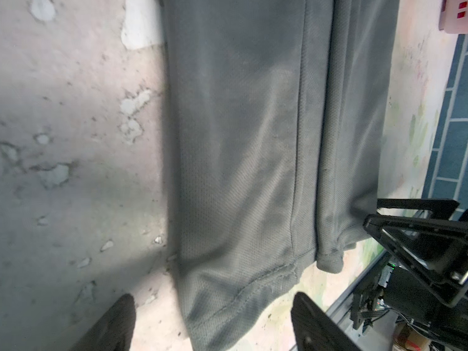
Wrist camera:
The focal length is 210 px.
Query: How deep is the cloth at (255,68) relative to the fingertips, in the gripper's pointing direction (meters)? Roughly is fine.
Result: approximately 0.05 m
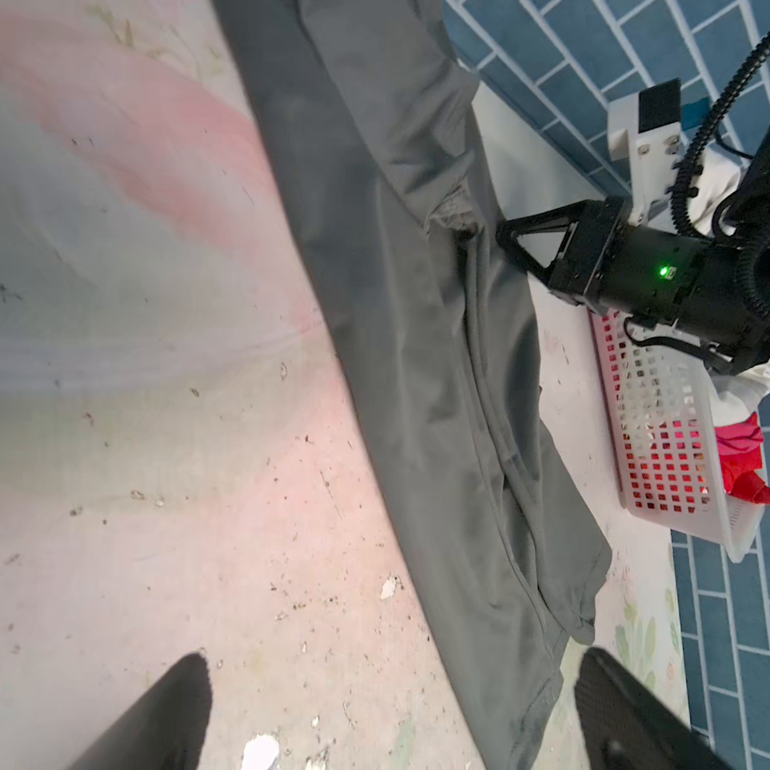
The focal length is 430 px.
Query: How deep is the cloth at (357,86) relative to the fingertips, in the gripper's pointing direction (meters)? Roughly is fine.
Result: approximately 0.27 m
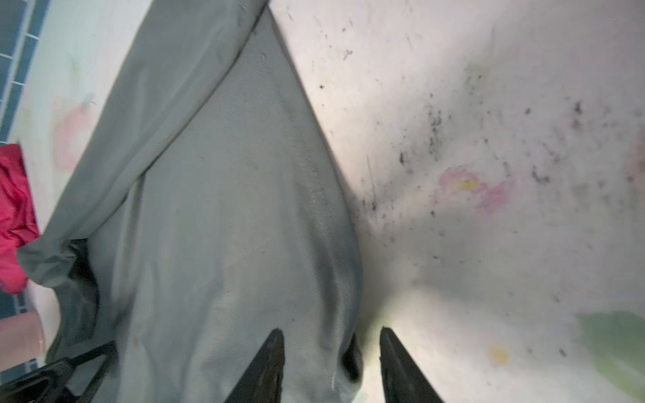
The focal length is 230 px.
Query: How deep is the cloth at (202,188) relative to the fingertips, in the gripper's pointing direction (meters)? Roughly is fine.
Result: approximately 0.11 m
